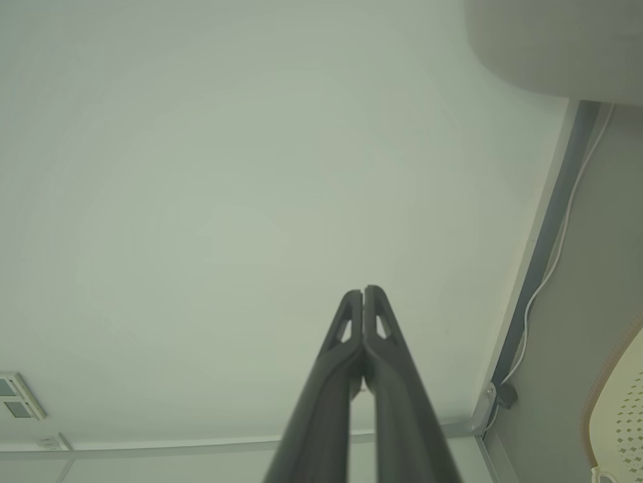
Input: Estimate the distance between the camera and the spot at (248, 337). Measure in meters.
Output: 0.801 m.
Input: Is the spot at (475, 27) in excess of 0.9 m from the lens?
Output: No.
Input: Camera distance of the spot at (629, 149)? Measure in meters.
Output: 0.501 m.
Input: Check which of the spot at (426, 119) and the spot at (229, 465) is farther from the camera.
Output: The spot at (229, 465).
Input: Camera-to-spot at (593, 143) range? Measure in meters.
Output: 0.580 m.
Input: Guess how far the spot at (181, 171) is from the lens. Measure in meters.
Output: 0.636 m.
